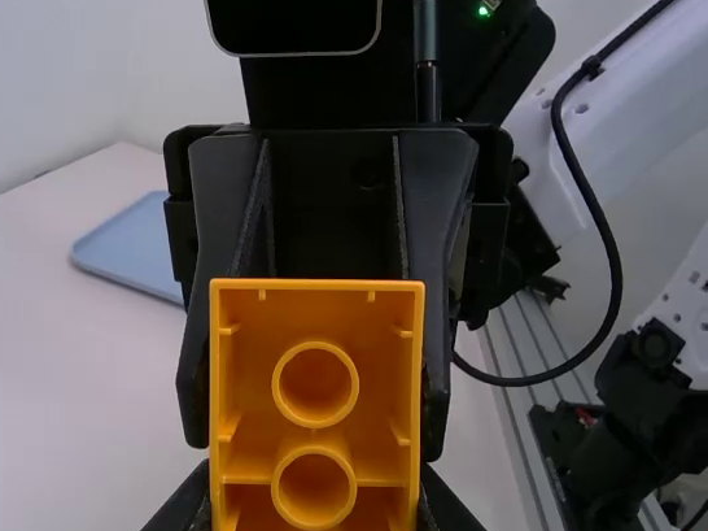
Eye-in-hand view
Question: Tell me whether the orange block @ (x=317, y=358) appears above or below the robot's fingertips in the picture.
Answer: Above

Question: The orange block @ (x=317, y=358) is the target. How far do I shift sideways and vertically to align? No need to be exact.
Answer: Right by 0.00 m and up by 0.03 m

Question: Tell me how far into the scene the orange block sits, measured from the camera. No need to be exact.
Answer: 0.08 m

